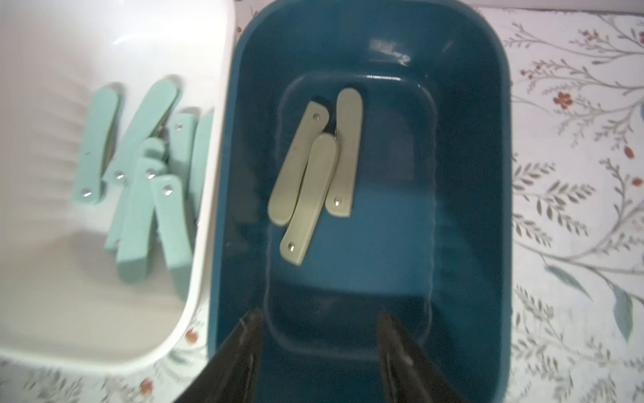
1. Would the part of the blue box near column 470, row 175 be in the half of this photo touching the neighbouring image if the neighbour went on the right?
yes
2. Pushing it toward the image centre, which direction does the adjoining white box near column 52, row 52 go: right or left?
right
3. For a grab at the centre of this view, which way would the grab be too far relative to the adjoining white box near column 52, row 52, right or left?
right
